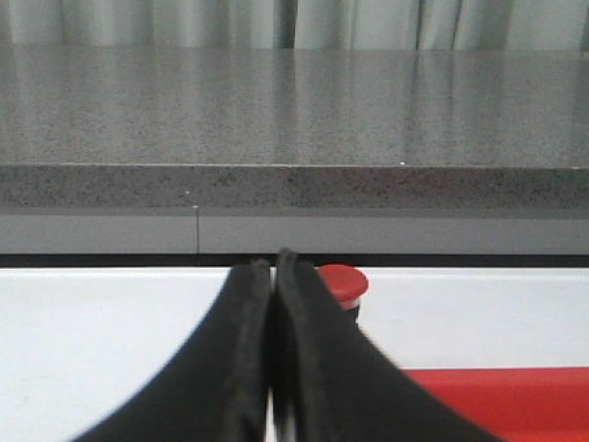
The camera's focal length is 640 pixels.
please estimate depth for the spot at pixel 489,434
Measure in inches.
2.8 inches.
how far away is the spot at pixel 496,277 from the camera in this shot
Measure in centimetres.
57.7 centimetres.
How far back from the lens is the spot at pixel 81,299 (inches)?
20.7 inches.
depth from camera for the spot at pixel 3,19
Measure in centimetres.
110.3 centimetres.
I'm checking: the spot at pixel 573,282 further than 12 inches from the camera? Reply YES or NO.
YES.
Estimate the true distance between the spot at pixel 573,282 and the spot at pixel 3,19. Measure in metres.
1.010 metres.
